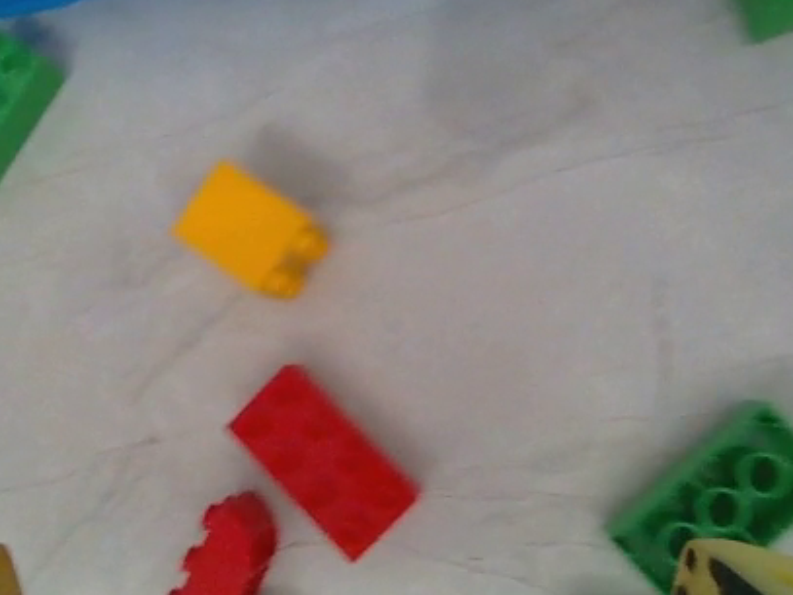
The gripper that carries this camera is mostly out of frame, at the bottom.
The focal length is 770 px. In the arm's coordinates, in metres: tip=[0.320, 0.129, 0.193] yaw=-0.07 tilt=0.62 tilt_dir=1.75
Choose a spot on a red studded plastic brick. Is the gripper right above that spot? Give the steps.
Red studded plastic brick: at (293, 428)
Spot straight below the gripper: (435, 463)
Error right in the picture ≈ -0.046 m
Error up in the picture ≈ 0.013 m
Picture right, in the arm's axes = (cos(yaw), sin(yaw)) = (cos(-0.07), sin(-0.07)) = (0.998, -0.070)
Picture up, in the arm's axes = (-sin(yaw), cos(yaw)) = (0.070, 0.998)
Move = error right × picture right + error up × picture up = -0.046 × (0.998, -0.070) + 0.013 × (0.070, 0.998) = (-0.045, 0.016) m
Target = tip + move = (0.320, 0.129) + (-0.045, 0.016) = (0.275, 0.145) m
Length of the move = √((-0.045)² + 0.016²) = 0.048 m
Lined up (within 0.02 m)? 0.048 ≥ 0.02, so no
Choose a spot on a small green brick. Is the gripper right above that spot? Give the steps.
Small green brick: at (756, 476)
Spot straight below the gripper: (435, 463)
Error right in the picture ≈ 0.098 m
Error up in the picture ≈ -0.003 m
Picture right, in the arm's axes = (cos(yaw), sin(yaw)) = (cos(-0.07), sin(-0.07)) = (0.998, -0.070)
Picture up, in the arm's axes = (-sin(yaw), cos(yaw)) = (0.070, 0.998)
Move = error right × picture right + error up × picture up = 0.098 × (0.998, -0.070) + (-0.003) × (0.070, 0.998) = (0.098, -0.010) m
Target = tip + move = (0.320, 0.129) + (0.098, -0.010) = (0.418, 0.119) m
Length of the move = √(0.098² + (-0.010)²) = 0.099 m
Lined up (within 0.02 m)? 0.099 ≥ 0.02, so no
